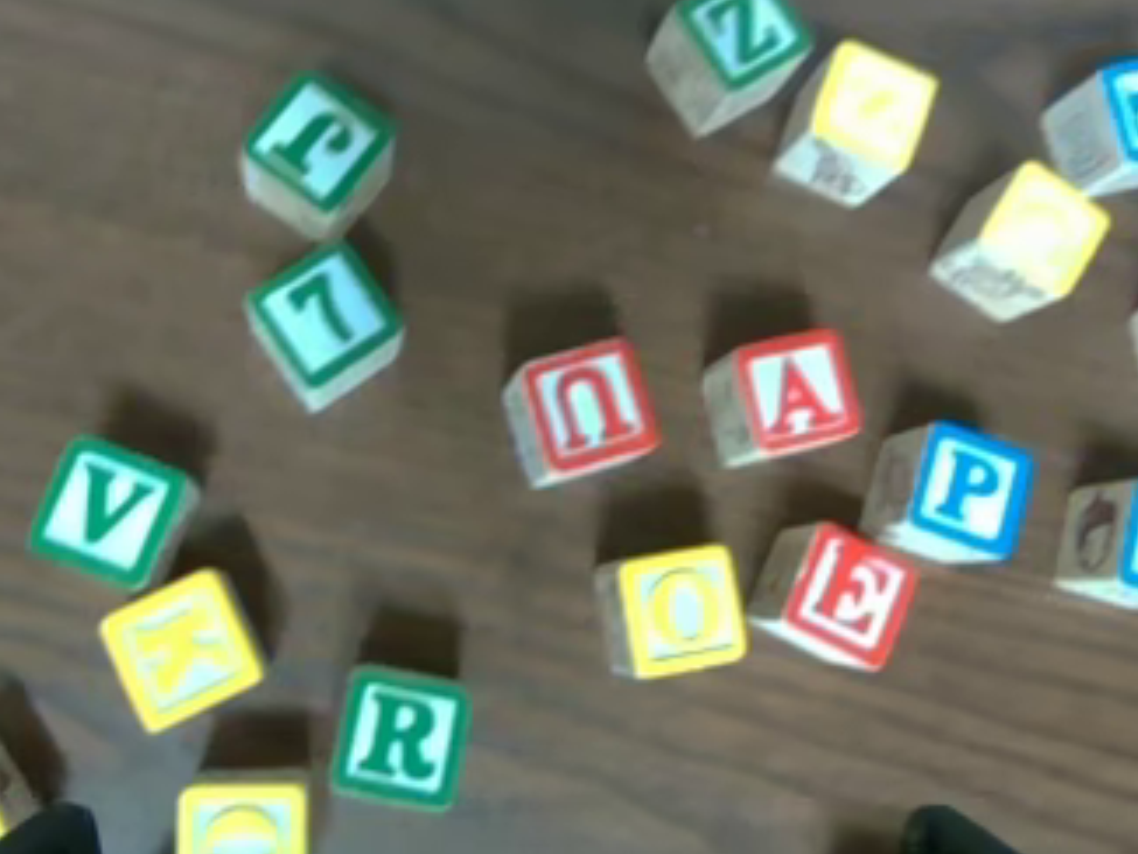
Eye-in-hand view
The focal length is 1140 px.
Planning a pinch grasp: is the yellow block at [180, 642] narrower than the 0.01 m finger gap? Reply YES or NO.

NO.

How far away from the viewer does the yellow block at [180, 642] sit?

0.274 m.

